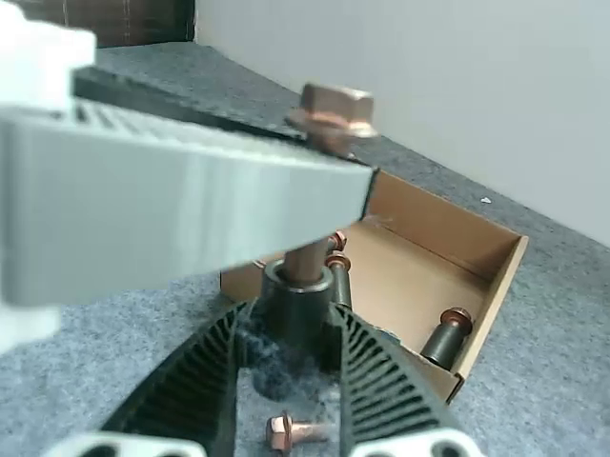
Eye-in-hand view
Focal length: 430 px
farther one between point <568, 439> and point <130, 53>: point <130, 53>
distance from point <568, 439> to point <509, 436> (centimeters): 3.6
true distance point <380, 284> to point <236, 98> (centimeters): 35.1
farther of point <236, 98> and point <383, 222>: point <236, 98>
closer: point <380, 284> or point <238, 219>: point <238, 219>
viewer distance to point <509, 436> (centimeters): 23.6
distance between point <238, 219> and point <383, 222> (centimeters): 31.5
